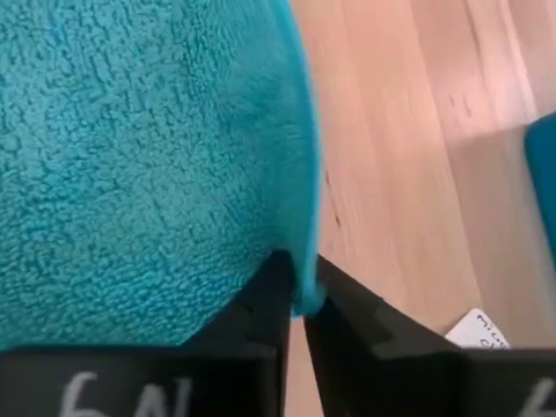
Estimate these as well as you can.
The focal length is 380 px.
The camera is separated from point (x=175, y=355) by 3 centimeters.
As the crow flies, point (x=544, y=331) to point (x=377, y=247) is 12 centimeters.
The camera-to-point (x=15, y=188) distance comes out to 10 centimeters.
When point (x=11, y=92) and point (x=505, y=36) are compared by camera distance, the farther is point (x=505, y=36).
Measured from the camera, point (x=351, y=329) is 7 centimeters away.
